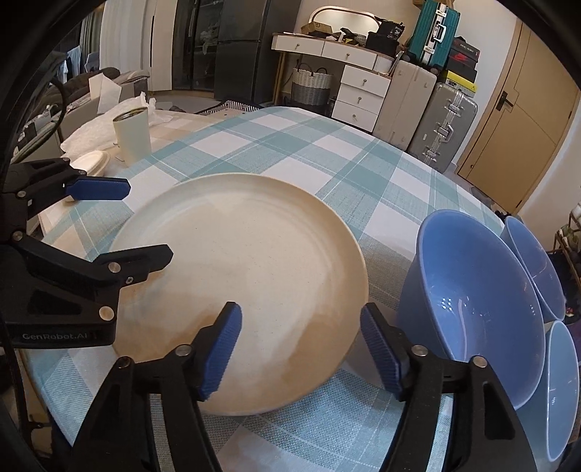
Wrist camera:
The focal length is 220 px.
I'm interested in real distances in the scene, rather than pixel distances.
**How far off is the spot at pixel column 451, row 317 from the spot at pixel column 270, row 146?**
0.383 m

**Could you estimate how far the spot at pixel column 169, row 300 is from the camera?**
0.142 m

**What is the distance between the camera and the spot at pixel column 214, row 251?**
0.171 m

**How much farther from the viewer is the spot at pixel column 211, row 110 than the spot at pixel column 148, row 298?**
1.616 m

**From where the camera sits, does the spot at pixel column 451, row 317 lie nearer than the spot at pixel column 356, row 134? (Y/N)**
Y

**How much distance lies between the spot at pixel column 214, row 251 and the spot at pixel column 169, row 300, point to point?**
0.054 m

**how far away is the spot at pixel column 148, row 298 from the spot at pixel column 356, row 134**
0.550 m

